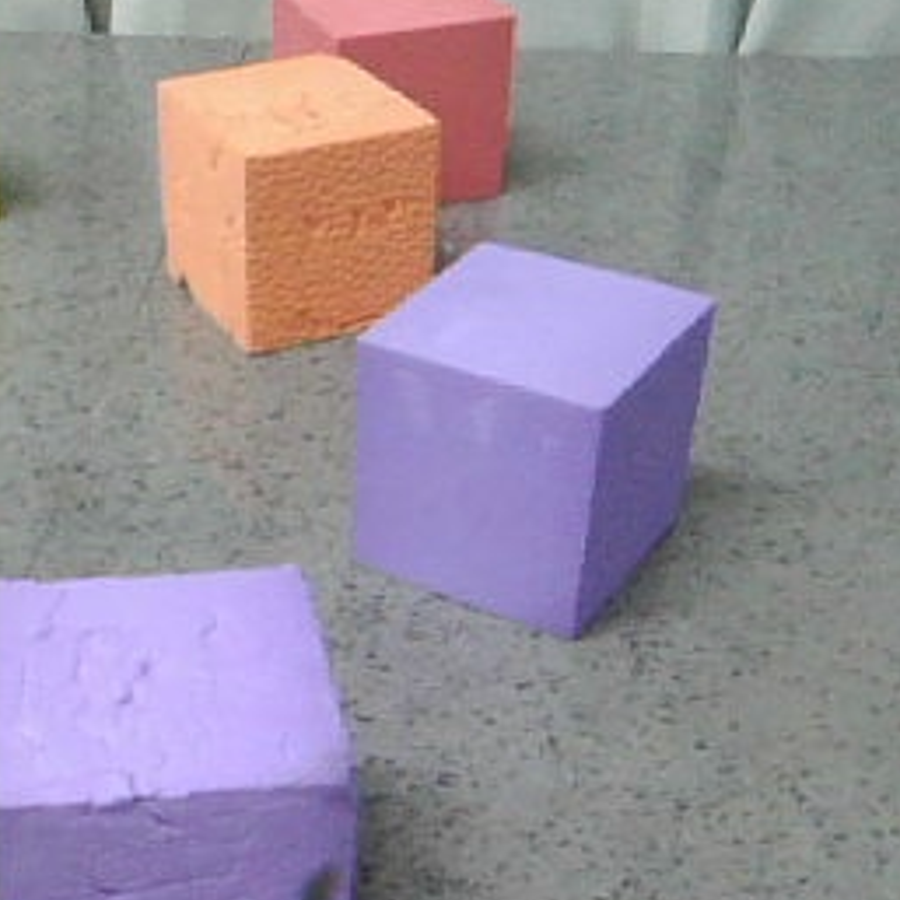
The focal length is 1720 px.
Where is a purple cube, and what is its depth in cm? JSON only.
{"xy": [530, 386], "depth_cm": 36.0}
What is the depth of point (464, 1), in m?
0.554
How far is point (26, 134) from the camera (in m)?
0.631
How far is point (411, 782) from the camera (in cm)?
35.3
